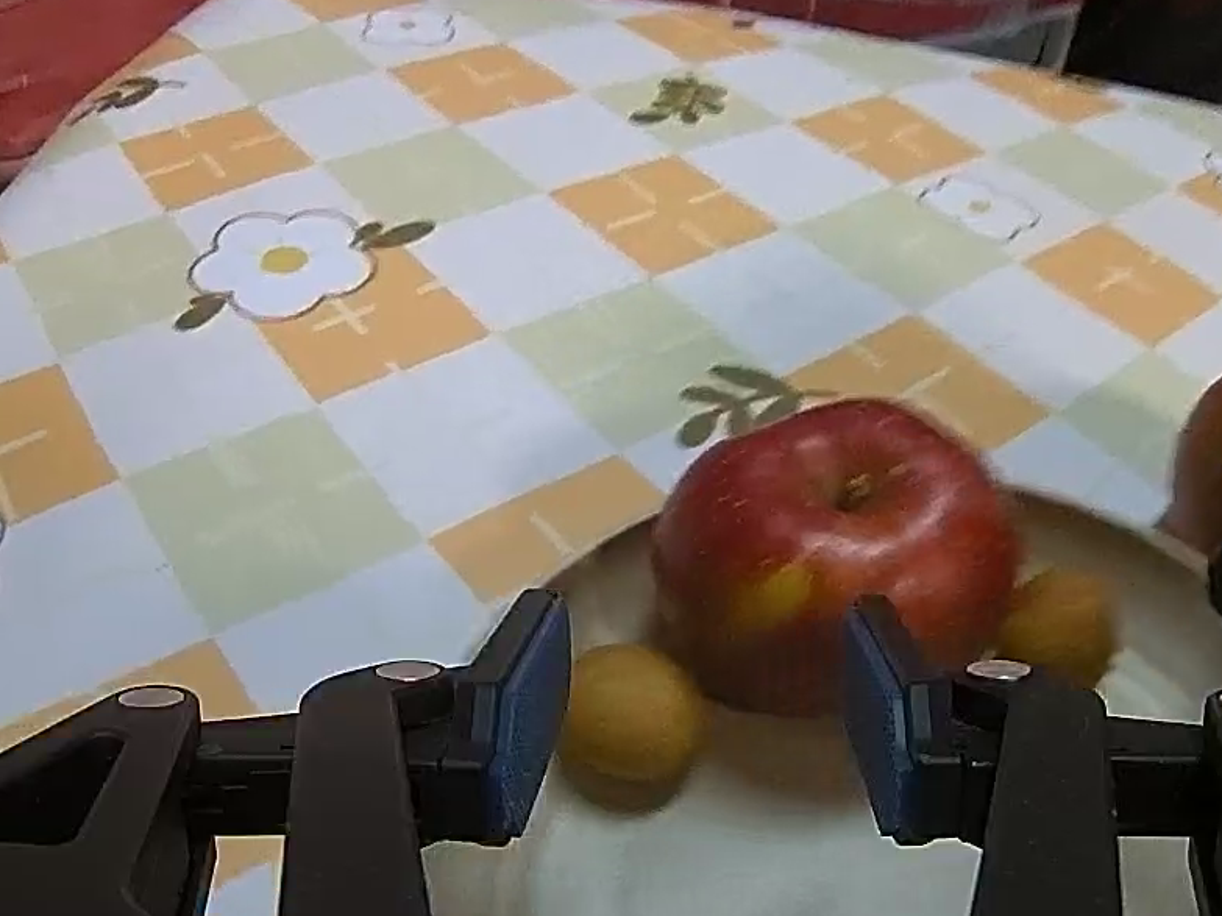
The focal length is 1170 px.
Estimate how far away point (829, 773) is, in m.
0.23
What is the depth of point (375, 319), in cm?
32.6
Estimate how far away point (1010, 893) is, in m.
0.07
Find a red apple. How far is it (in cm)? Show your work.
Position in the image: (812, 512)
Edges: (662, 615), (1002, 495)
Size in the image = √((1002 − 662)² + (615 − 495)²) = 361 px
Actual size ≈ 6.8 cm
Distance from the camera = focal length × actual size ÷ size in the image = 1170 × 6.8 ÷ 361 = 22.0 cm
